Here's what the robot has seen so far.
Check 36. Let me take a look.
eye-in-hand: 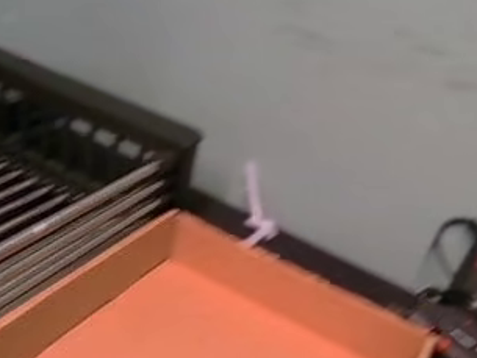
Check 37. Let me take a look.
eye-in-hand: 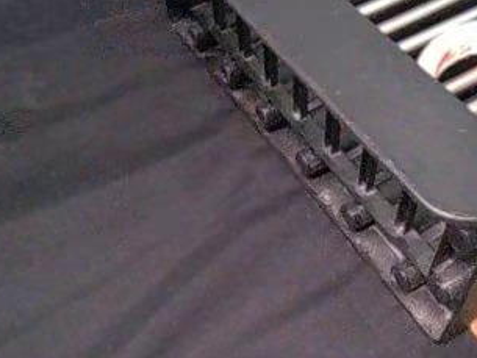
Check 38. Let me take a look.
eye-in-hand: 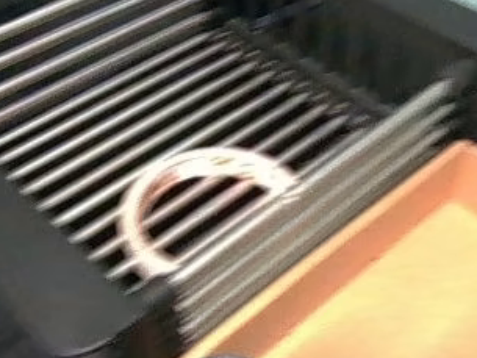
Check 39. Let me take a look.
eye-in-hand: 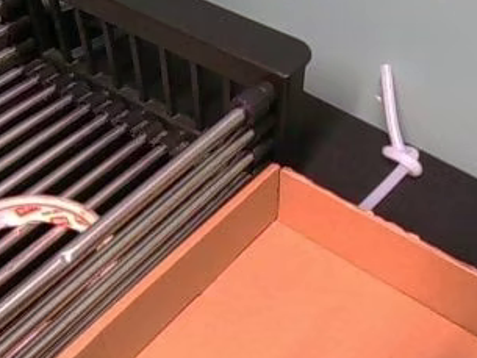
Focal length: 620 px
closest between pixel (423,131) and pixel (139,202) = Pixel (139,202)
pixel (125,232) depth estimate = 10.1 inches
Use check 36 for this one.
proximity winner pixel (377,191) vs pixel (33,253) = Pixel (33,253)
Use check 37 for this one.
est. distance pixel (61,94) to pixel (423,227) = 7.4 inches
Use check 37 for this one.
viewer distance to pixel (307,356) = 8.4 inches
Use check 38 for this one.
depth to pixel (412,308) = 11.4 inches
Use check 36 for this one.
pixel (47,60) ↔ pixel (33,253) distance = 13.5 inches
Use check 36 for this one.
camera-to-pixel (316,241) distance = 20.4 inches
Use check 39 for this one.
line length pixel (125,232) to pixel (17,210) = 3.8 inches
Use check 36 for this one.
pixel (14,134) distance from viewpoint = 20.9 inches
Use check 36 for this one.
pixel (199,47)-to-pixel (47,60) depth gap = 3.9 inches
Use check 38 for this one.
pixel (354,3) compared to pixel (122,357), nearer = Pixel (122,357)
